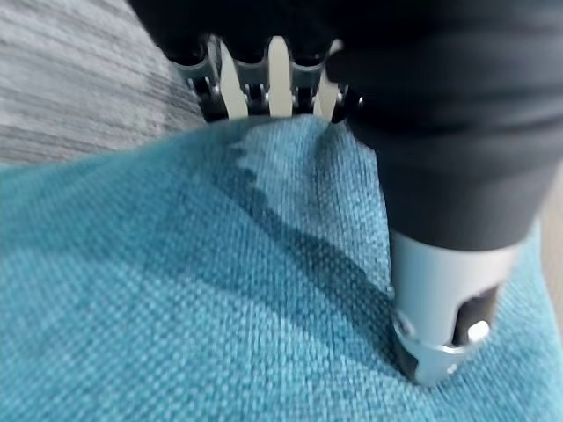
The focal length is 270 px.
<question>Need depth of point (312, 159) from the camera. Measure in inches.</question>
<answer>Its depth is about 4.6 in.</answer>
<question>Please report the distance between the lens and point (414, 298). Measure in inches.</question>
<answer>2.7 in, roughly.</answer>
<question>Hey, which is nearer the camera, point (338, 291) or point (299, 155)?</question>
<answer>I'd say point (338, 291).</answer>
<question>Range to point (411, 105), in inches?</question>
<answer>Point (411, 105) sits about 1.9 in away.</answer>
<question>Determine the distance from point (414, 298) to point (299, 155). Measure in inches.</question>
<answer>~2.9 in</answer>
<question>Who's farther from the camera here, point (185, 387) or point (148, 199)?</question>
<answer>My answer is point (148, 199).</answer>
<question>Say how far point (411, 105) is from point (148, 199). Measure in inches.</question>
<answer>Estimated: 3.5 in.</answer>
